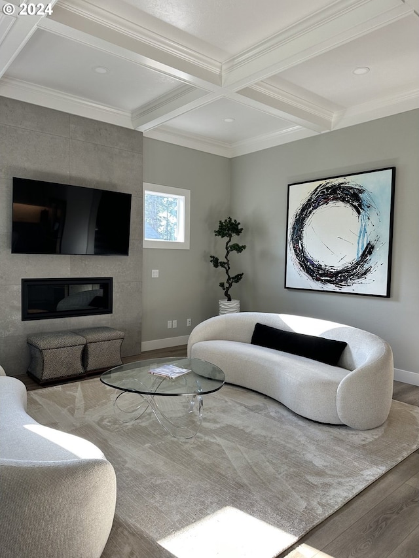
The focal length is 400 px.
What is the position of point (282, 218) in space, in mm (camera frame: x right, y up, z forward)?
(991, 826, 5484)

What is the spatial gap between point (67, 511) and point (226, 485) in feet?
3.52

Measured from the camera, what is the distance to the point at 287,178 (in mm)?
5398

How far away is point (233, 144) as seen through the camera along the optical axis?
6078 mm

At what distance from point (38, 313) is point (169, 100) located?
2705mm

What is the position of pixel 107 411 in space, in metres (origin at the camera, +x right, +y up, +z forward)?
(-0.84, -1.09, 3.32)

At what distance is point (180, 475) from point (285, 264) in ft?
11.5

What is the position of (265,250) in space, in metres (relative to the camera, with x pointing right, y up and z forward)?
(0.79, 0.41, 5.73)

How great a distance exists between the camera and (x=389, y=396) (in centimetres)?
311

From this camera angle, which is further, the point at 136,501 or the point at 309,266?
the point at 309,266

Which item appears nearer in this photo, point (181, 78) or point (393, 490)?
point (393, 490)

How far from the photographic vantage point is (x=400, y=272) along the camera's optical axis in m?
4.26

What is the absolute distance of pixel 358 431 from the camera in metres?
3.04

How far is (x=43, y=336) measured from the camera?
4.16 m

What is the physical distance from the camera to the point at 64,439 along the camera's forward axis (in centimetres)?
207

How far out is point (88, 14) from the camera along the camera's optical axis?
2881 millimetres

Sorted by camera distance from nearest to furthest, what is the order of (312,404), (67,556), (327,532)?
(67,556) → (327,532) → (312,404)

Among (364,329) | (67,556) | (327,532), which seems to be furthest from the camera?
(364,329)

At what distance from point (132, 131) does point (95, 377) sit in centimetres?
300

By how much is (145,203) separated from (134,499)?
395 cm

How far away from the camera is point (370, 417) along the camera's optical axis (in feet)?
9.95

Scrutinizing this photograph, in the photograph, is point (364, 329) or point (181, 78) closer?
point (181, 78)

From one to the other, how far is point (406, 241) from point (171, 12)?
10.1 ft
